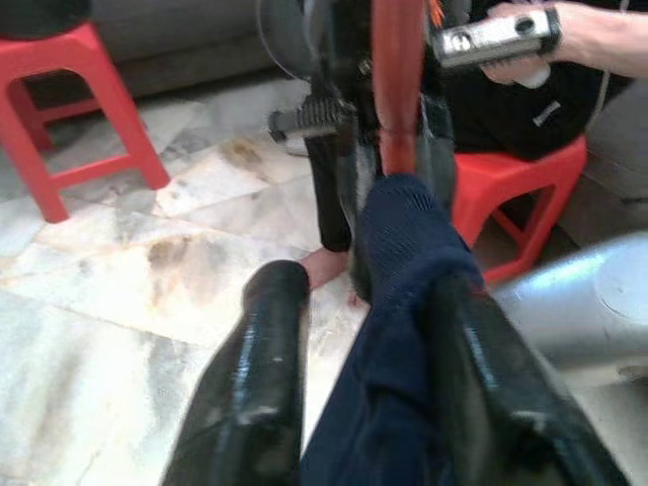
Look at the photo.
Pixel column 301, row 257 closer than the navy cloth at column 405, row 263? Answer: No
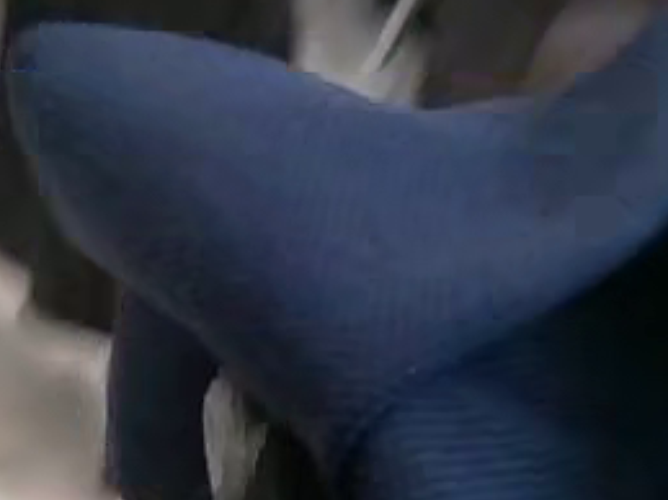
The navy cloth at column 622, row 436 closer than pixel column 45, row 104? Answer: Yes
